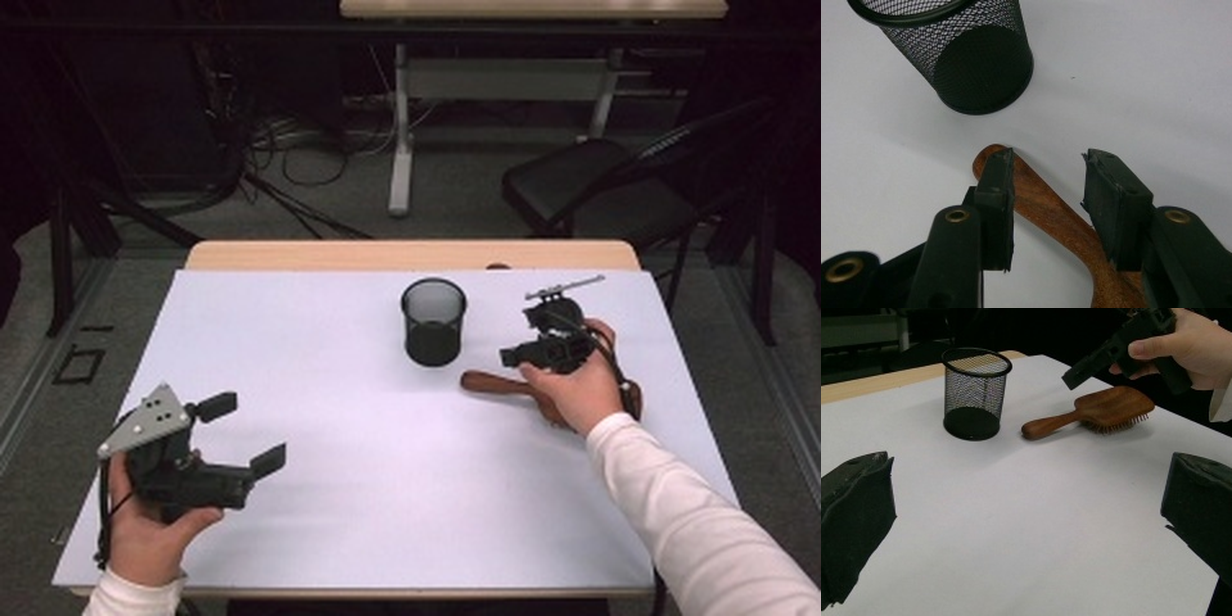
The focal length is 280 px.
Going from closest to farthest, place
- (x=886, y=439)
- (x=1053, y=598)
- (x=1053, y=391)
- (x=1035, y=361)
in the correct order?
(x=1053, y=598)
(x=886, y=439)
(x=1053, y=391)
(x=1035, y=361)

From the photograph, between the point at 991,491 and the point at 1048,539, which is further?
the point at 991,491

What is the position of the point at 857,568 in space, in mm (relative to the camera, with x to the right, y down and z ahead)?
(-44, 28, 70)

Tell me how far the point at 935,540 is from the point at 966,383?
0.183 metres

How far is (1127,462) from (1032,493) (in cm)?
16.8

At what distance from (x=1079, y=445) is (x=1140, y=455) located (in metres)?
0.095

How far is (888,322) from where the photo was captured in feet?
4.999

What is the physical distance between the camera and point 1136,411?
0.467 m

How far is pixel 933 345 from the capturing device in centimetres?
118.6

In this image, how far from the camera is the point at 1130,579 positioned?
0.267 metres

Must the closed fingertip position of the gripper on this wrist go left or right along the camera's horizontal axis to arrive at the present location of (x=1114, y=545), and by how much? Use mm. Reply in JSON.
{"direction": "right", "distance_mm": 87}

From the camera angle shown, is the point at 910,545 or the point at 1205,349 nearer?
the point at 910,545

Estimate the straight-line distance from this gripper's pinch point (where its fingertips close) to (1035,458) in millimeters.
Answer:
268

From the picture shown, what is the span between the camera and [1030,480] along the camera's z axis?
0.346 m

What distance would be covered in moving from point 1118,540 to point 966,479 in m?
0.180

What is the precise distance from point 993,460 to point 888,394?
0.727 ft

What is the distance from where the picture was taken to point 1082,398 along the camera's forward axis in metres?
0.467

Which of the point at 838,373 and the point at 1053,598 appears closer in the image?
the point at 1053,598

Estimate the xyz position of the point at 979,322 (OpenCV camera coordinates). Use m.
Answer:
(-0.137, -0.406, 0.802)

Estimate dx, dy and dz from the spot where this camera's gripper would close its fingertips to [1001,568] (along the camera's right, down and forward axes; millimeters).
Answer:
(-26, 94, 136)

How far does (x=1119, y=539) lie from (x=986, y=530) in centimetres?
14.2

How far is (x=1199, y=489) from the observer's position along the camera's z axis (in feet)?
0.267

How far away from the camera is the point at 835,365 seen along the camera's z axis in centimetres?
175.2

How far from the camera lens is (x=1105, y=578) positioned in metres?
0.263

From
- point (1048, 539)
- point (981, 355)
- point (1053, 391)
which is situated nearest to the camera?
point (1048, 539)

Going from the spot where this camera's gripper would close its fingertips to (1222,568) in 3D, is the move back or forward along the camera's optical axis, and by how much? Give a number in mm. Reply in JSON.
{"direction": "back", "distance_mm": 36}

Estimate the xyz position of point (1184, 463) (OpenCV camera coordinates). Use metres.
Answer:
(0.047, 0.001, 0.086)
